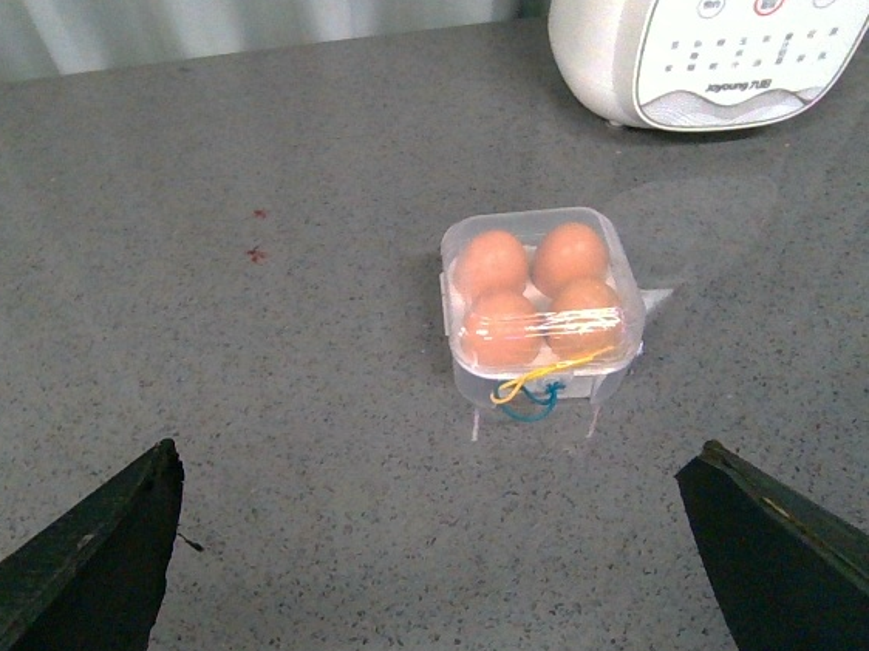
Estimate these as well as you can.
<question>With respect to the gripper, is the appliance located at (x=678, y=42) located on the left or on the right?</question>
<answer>Right</answer>
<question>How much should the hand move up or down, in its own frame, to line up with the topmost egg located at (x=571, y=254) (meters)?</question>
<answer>Down: 0.061 m</answer>
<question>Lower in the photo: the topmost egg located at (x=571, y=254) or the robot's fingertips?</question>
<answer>The robot's fingertips</answer>
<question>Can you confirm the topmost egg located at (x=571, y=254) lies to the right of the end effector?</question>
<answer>Yes</answer>
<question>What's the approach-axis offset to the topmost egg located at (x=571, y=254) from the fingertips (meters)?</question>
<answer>0.235 m</answer>
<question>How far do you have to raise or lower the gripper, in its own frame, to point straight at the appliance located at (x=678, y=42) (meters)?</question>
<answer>Up: 0.034 m</answer>
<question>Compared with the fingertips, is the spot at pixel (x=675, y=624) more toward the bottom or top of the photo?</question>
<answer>Bottom</answer>
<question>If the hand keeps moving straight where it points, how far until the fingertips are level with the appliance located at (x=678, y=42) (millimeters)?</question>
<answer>383 mm</answer>
